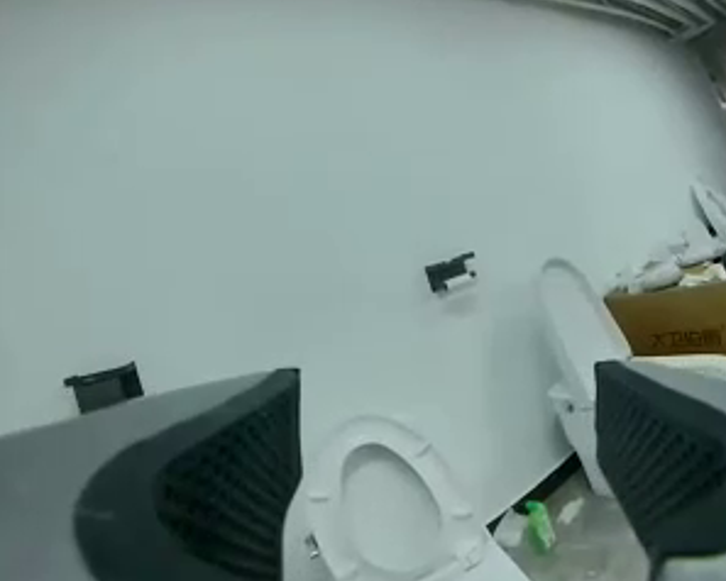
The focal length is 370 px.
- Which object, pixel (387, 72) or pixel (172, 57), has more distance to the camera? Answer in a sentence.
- Pixel (387, 72) is farther.
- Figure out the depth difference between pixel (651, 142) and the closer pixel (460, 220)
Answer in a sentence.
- It's 1.9 feet farther away.
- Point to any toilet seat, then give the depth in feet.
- (358, 511), 2.9 feet
